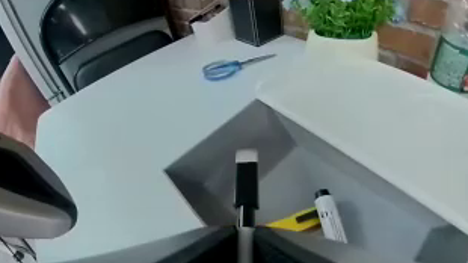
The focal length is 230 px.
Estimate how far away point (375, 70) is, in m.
0.246
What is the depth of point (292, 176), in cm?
24.0
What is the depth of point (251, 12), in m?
0.463
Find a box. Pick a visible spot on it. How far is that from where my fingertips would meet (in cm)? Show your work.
Where the fingertips would meet: at (235, 225), depth ≈ 10.7 cm
Box: at (255, 8), depth ≈ 45.8 cm
Forward = object depth − fingertip depth = 45.8 − 10.7 = 35.1 cm
Right of the fingertips ≈ 1.9 cm
Down from the fingertips ≈ -28.6 cm
Straight-line distance = √(forward² + right² + down²) = √(35.1² + 1.9² + (-28.6)²) = 45.3 cm
